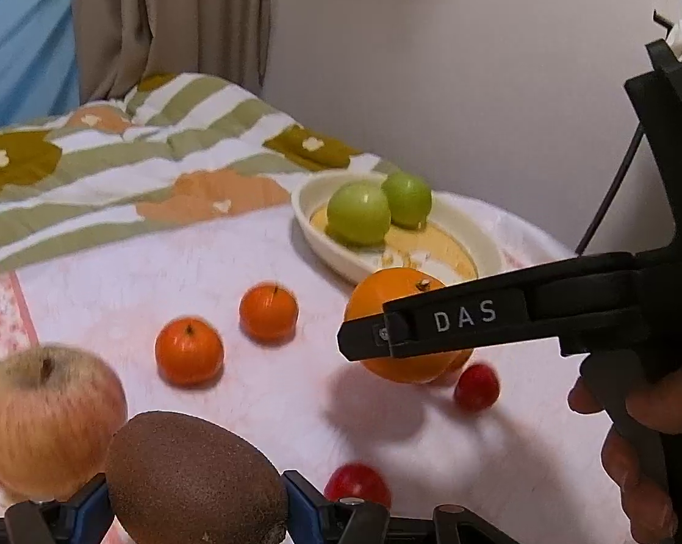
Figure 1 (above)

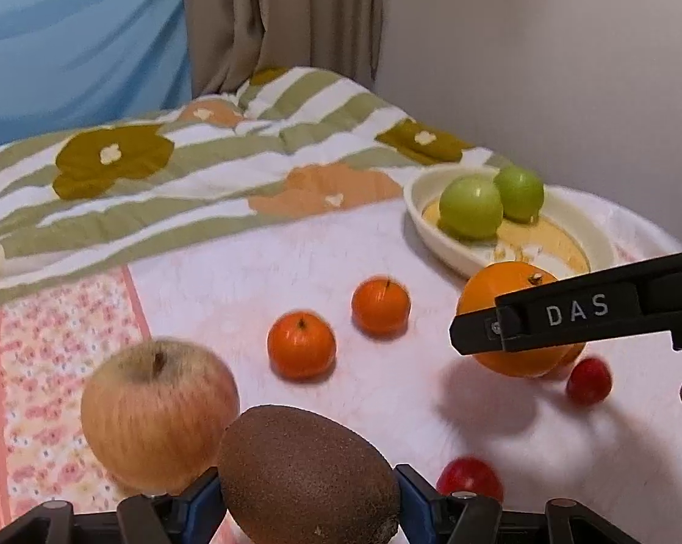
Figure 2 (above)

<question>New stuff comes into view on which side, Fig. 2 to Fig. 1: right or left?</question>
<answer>Right</answer>
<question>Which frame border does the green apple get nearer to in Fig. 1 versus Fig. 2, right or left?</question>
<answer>Left</answer>
